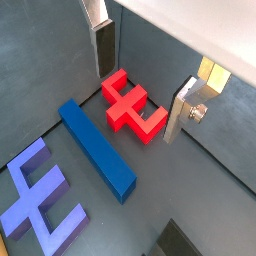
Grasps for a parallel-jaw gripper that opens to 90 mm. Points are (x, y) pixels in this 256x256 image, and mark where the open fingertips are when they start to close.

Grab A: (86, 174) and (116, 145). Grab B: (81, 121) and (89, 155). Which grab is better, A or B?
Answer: A

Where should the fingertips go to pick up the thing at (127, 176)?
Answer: [[85, 170], [110, 140]]

